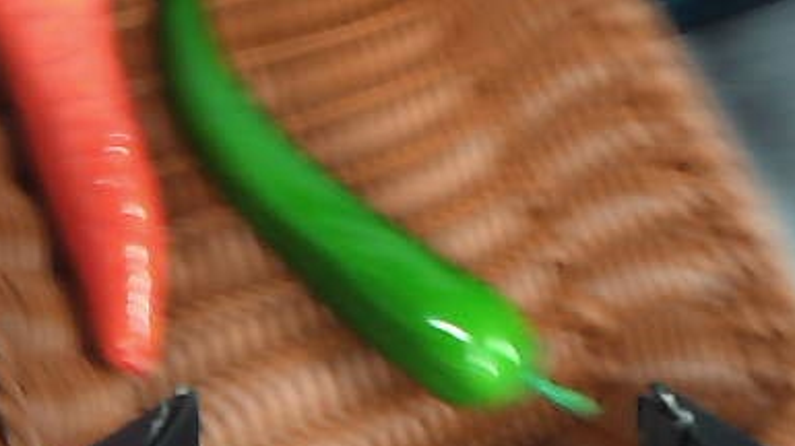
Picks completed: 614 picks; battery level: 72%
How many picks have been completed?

614 picks have been completed.

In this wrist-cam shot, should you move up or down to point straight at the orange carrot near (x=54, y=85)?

Up.

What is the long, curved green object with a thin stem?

A green pepper

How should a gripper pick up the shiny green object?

Close the jaws gently around the middle of its body, rather than pulling on the thin end.

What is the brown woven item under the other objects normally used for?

It is normally used for holding or carrying things.

